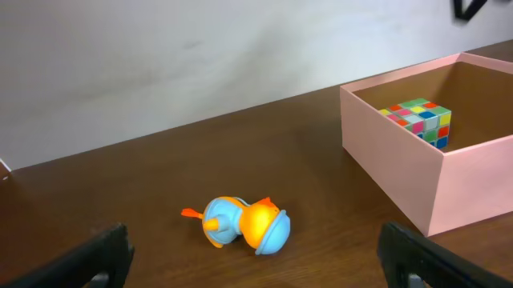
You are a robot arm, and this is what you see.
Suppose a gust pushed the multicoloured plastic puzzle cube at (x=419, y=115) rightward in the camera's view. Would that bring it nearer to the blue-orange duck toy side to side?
no
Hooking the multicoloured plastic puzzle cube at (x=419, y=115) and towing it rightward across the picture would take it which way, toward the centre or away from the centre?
away from the centre
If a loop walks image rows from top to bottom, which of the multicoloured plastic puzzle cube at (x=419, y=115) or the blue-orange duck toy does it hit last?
the blue-orange duck toy
